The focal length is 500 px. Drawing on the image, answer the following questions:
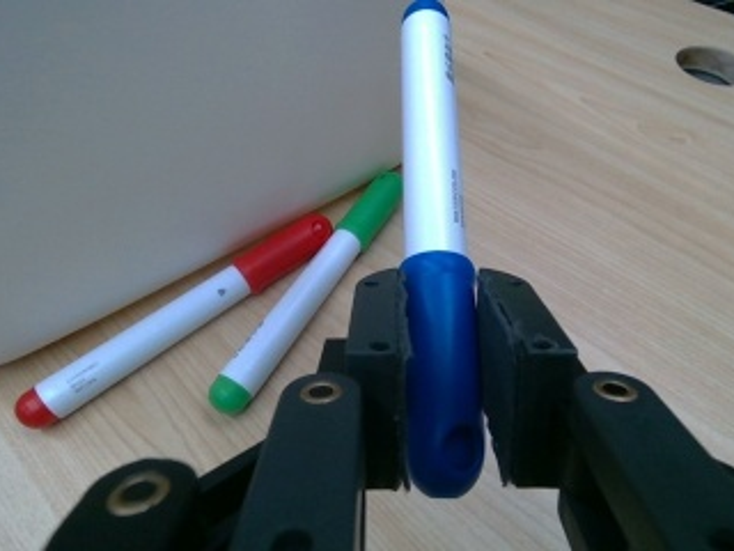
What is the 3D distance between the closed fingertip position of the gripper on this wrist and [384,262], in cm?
11.8

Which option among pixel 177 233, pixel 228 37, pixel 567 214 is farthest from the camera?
pixel 567 214

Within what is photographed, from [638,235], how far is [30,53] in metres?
0.244

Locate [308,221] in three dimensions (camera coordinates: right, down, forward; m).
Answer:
(-0.025, -0.024, 0.223)

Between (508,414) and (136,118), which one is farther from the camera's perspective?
(136,118)

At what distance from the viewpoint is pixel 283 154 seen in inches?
7.79

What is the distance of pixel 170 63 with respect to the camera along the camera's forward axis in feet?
0.477

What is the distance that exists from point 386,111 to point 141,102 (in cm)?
10.5

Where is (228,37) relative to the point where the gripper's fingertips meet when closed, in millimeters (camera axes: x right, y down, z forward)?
(-57, -77, 39)

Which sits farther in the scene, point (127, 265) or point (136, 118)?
point (127, 265)

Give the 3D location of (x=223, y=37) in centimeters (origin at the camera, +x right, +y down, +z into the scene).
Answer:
(-4.2, -7.0, 15.0)

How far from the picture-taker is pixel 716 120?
0.289 m

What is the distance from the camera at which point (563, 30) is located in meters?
0.353

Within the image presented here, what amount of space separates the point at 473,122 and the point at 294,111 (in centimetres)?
14.0

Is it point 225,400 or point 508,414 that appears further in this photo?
point 225,400

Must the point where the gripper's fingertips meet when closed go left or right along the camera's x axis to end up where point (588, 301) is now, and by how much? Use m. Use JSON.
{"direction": "right", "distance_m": 0.082}

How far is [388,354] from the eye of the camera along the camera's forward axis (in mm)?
72

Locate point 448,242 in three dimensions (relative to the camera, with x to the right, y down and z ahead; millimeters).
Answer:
(17, -7, 103)

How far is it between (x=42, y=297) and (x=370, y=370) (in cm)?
15.3

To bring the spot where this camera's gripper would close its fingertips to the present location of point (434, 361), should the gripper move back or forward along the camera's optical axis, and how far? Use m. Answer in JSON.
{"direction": "back", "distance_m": 0.022}

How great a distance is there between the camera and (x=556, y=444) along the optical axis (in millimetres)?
74

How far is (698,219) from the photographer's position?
0.242 meters

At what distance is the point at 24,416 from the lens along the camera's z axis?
17.6 cm

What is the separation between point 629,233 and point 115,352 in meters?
0.232

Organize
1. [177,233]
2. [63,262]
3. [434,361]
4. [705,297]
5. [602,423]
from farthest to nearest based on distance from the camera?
[705,297] → [177,233] → [63,262] → [434,361] → [602,423]

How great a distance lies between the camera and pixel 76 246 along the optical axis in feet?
0.559

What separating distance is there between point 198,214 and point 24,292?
61mm
